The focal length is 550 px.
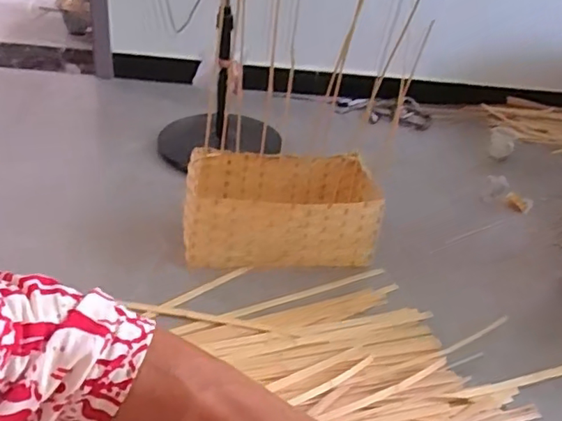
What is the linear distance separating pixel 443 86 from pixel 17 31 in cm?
185.1

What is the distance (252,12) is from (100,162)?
25.66 inches

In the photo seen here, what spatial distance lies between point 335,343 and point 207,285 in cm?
30.0

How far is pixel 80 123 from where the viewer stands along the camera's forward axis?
1677mm

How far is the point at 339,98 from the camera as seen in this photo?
2.01 metres

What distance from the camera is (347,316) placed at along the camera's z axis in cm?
114.6

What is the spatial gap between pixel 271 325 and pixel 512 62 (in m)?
1.58

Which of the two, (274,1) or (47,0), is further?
(47,0)

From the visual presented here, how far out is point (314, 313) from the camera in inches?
44.48

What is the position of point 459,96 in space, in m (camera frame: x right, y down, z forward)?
(0.724, -0.463, 2.215)

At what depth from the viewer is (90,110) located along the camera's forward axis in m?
1.70

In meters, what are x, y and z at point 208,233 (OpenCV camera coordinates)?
(-0.155, 0.050, 1.159)

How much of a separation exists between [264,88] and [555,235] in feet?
3.54

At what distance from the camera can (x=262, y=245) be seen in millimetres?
1192

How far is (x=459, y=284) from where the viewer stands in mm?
1246

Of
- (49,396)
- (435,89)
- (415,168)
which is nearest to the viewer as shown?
(49,396)

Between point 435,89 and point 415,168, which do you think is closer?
point 415,168

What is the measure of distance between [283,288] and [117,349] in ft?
2.93

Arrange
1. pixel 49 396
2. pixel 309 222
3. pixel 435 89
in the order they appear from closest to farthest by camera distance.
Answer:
pixel 49 396, pixel 309 222, pixel 435 89

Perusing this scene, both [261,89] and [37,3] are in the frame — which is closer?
[261,89]

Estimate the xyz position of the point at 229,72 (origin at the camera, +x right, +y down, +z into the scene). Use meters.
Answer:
(-0.148, -0.394, 1.552)

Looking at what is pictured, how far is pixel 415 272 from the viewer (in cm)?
127.6

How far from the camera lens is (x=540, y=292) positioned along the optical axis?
1277 mm
